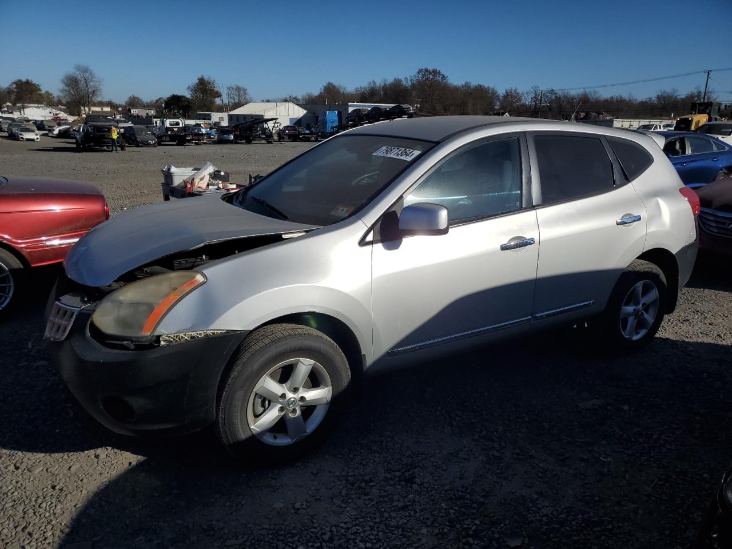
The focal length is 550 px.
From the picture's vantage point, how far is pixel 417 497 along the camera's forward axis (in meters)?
2.67

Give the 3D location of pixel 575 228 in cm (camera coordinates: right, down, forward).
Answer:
(135, -30, 358)

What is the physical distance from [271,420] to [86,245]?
1.55m

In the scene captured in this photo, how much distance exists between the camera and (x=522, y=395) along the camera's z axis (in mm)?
3688

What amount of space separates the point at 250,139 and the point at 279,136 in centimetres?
556

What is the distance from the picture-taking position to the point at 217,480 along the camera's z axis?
109 inches

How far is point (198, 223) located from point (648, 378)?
324 centimetres

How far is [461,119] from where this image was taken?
12.5 feet

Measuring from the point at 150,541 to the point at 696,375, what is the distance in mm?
3743

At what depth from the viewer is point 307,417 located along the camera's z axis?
2898 mm

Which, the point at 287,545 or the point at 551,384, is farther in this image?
the point at 551,384

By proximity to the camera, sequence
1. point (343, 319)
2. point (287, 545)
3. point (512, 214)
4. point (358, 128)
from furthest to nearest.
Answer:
1. point (358, 128)
2. point (512, 214)
3. point (343, 319)
4. point (287, 545)

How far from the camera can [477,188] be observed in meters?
3.33

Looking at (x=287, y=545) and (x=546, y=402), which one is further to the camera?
(x=546, y=402)

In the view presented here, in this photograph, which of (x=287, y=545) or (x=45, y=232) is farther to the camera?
(x=45, y=232)

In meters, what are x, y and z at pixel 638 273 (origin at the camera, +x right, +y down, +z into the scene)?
(1.97, -0.01, 4.01)

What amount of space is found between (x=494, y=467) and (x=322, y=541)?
3.37ft

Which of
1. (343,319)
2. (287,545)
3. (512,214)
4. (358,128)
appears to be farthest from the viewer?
(358,128)

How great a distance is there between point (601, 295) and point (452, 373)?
1174 millimetres

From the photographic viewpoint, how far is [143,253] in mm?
2797

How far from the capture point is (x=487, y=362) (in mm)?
4180

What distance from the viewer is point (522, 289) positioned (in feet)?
11.2

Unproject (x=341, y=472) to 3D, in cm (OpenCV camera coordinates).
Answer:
(-13, 102, 286)
